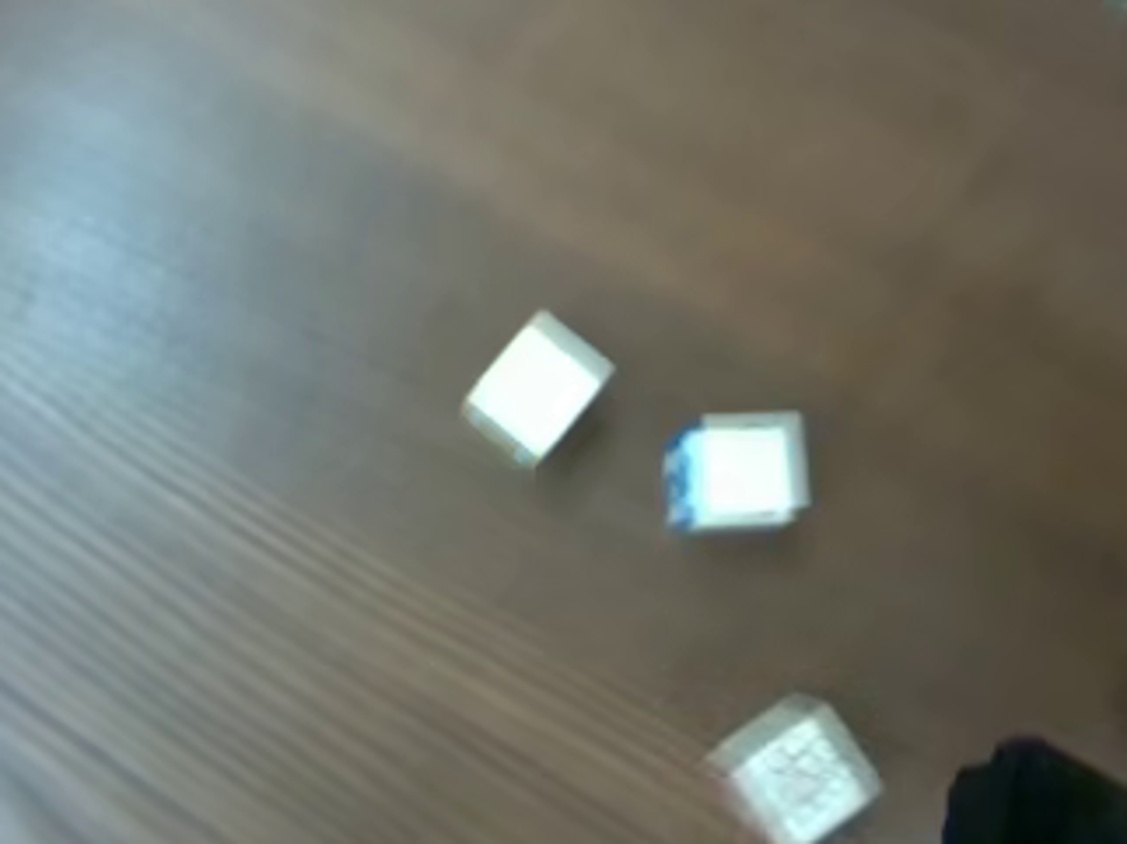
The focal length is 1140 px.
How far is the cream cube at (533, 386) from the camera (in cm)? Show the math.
True size ≈ 3.0 cm
Edge pixels: (498, 357), (576, 422)
Size in pixels = sqrt((576 - 498)^2 + (422 - 357)^2) = 102 px
Depth = focal length * true size / size in pixels = 1140 * 3.0 / 102 = 33.5 cm
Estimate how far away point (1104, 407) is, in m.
0.377
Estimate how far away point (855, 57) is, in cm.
39.6
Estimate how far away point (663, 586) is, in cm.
36.1
